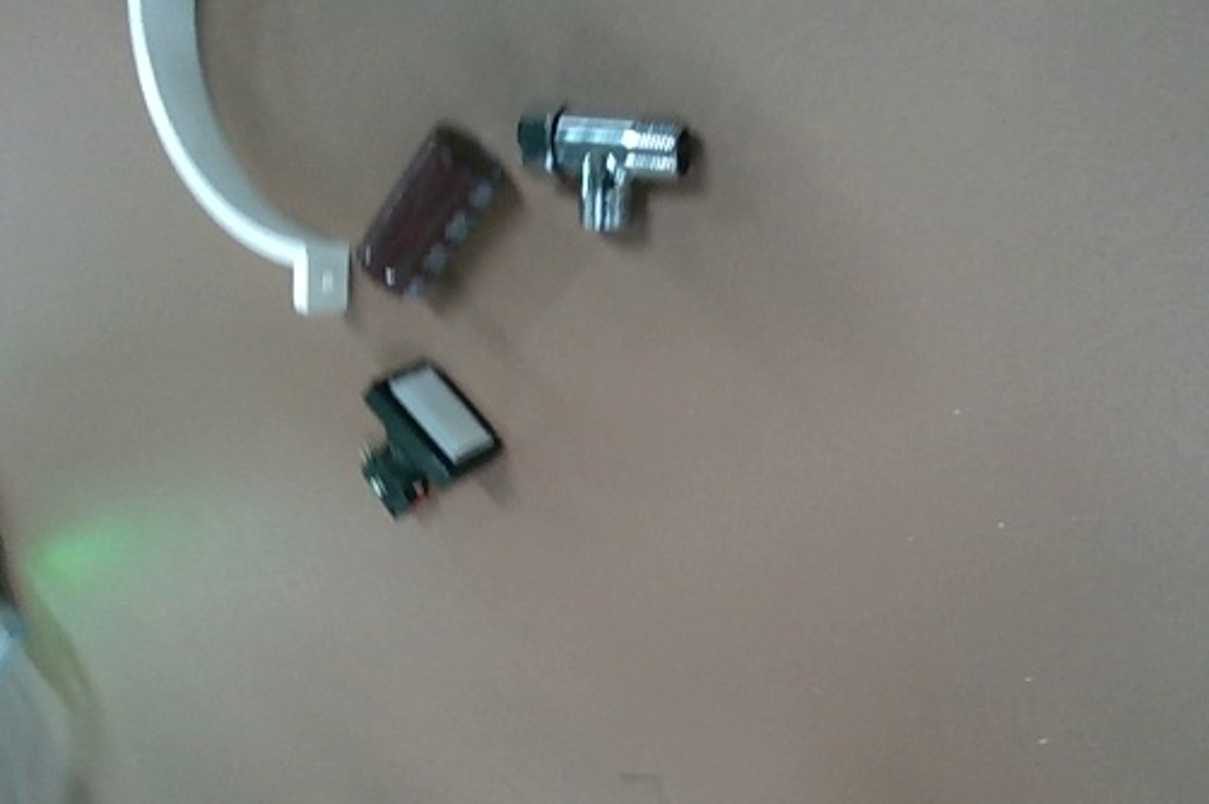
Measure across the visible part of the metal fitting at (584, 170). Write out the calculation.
Actual span ≈ 5.1 cm
Endpoints: (529, 164), (675, 180)
Span in the image = √((675 − 529)² + (180 − 164)²) = 147 px
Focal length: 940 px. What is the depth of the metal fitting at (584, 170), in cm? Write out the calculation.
Distance from the camera = focal length × actual span ÷ span in the image = 940 × 5.1 ÷ 147 = 32.6 cm
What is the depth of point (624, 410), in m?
0.363
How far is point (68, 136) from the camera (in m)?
0.422
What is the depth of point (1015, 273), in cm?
29.5
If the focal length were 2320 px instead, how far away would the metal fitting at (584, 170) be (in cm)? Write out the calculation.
Distance from the camera = focal length × actual span ÷ span in the image = 2320 × 5.1 ÷ 147 = 80.5 cm
